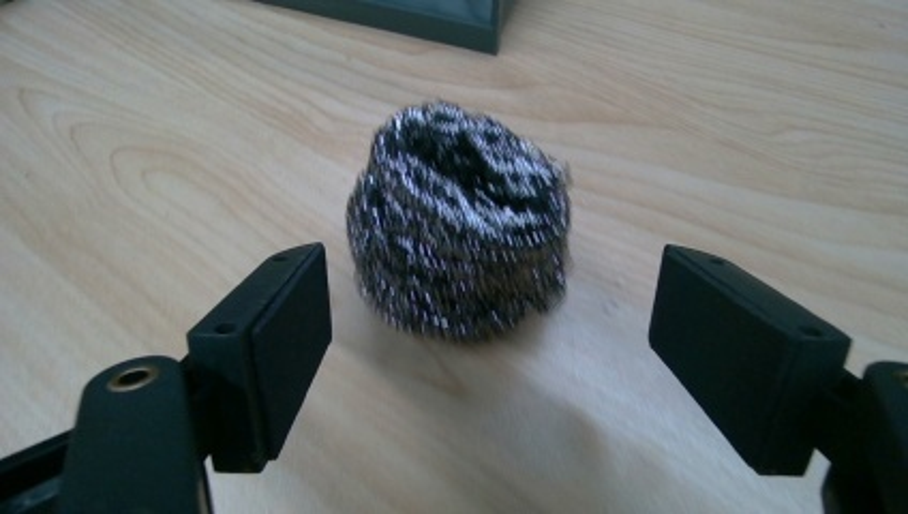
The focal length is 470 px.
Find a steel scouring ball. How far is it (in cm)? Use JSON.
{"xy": [459, 206], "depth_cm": 10.5}
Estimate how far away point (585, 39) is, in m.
0.219
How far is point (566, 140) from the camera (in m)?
0.184
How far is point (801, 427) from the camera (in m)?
0.068
